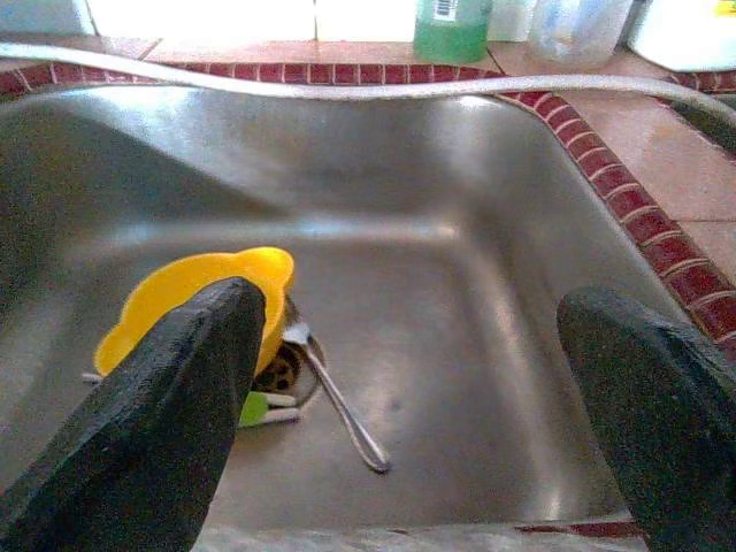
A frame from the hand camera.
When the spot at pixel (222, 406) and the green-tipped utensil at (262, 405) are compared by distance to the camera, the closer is the spot at pixel (222, 406).
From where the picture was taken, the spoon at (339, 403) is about 32.4 cm away.
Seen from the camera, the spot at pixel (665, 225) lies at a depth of 22.0 cm.
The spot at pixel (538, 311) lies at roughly 33.4 cm from the camera.
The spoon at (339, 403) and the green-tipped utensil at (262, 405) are 5.3 cm apart.
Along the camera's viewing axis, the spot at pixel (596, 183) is 26.3 cm out.
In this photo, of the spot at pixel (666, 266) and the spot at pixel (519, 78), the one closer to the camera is the spot at pixel (666, 266).
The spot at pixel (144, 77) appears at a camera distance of 34.1 cm.
